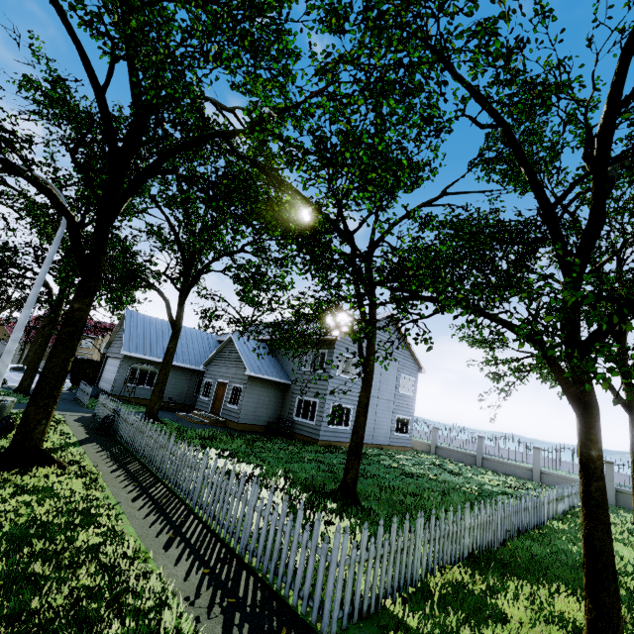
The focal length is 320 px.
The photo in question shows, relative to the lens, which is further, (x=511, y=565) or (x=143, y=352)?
(x=143, y=352)

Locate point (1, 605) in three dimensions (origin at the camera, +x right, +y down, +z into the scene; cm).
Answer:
(-315, 288, 316)

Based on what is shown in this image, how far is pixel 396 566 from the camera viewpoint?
15.8 feet

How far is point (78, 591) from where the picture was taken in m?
3.67

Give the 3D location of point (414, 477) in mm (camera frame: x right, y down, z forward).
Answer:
(4295, 7086, 13953)

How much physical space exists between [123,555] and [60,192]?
44.1 ft

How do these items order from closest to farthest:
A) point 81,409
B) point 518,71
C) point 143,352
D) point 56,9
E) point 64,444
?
point 518,71, point 56,9, point 64,444, point 81,409, point 143,352

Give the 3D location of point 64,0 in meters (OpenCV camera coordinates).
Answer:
(-7.16, -8.99, 9.00)

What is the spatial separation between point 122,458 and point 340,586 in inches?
317

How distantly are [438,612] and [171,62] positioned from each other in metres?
12.4

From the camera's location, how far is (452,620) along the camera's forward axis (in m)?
4.32

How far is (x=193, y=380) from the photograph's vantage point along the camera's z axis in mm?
25078

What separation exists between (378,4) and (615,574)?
840 cm

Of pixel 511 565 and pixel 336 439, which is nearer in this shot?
pixel 511 565

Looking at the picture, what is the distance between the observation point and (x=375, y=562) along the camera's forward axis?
4496 mm

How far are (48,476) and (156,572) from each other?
4.29 meters

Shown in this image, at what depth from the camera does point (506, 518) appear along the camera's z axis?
8242 mm

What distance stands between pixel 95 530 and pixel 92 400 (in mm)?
18267

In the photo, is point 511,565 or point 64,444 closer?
point 511,565

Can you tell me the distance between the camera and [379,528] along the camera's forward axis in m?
4.60

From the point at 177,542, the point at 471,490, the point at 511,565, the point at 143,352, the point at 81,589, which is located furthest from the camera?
the point at 143,352

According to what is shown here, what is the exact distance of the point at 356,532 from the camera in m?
6.60

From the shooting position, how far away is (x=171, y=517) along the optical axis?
608 cm
